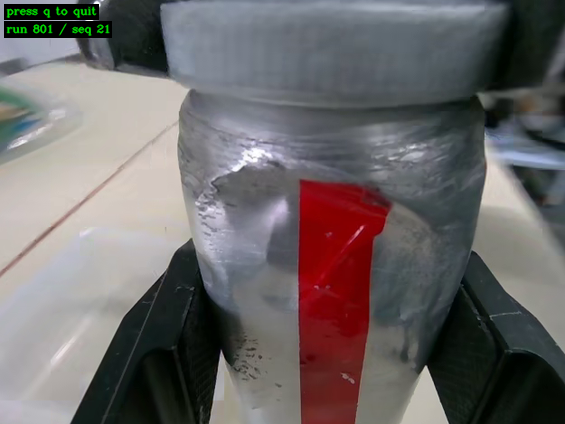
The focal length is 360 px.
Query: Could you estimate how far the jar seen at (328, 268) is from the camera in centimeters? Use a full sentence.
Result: Seen from the camera, the jar seen at (328, 268) lies at a depth of 5.6 cm.
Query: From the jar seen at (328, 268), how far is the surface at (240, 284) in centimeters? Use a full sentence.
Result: The surface at (240, 284) lies at a distance from the jar seen at (328, 268) of about 1.6 cm.
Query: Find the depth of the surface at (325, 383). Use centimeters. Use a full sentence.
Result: The distance from the camera to the surface at (325, 383) comes out to 6.8 cm.
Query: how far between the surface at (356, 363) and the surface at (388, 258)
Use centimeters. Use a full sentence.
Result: The distance of the surface at (356, 363) from the surface at (388, 258) is about 2.3 cm.
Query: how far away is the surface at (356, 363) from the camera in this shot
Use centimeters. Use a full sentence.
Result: The depth of the surface at (356, 363) is 6.5 cm.
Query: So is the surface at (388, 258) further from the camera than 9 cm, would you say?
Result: Nope
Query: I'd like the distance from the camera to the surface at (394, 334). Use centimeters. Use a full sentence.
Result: From the lens, the surface at (394, 334) is about 6.2 cm away.
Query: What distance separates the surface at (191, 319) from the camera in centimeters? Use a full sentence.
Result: The scene depth at the surface at (191, 319) is 6.4 cm.
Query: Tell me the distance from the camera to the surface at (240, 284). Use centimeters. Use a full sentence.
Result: Measured from the camera, the surface at (240, 284) is 6.1 cm away.
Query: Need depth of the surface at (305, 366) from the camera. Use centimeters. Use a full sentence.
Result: From the viewpoint of this photo, the surface at (305, 366) is 6.6 cm away.
